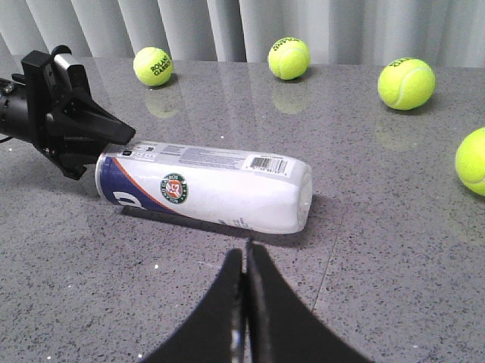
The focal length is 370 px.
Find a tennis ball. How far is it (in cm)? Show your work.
Pixel: (406, 81)
Opposite edges: (406, 57), (406, 110)
Size in pixels = 110 - 57 = 53 px
Actual size ≈ 6.4 cm
Depth = focal length × actual size / size in pixels = 370 × 6.4 / 53 = 44.7 cm
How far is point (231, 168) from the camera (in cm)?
32.4
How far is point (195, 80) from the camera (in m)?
0.68
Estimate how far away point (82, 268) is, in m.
0.35
